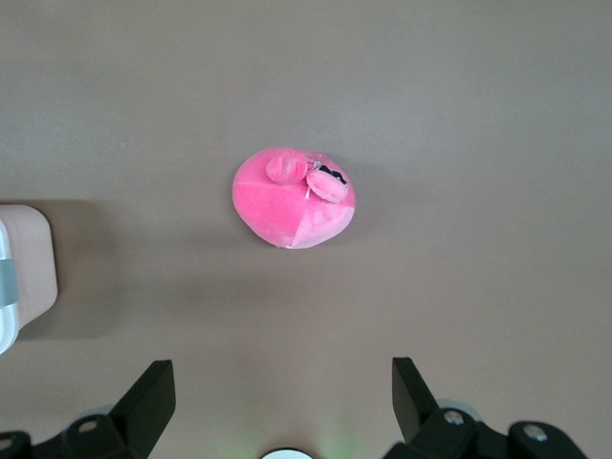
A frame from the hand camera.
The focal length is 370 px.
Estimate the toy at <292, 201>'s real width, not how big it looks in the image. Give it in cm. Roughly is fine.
Probably around 18 cm.

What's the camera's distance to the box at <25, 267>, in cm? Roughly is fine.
Looks like 56 cm.

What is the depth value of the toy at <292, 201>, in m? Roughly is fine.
The toy at <292, 201> sits about 0.49 m away.

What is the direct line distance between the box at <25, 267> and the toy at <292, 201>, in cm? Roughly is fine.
roughly 43 cm

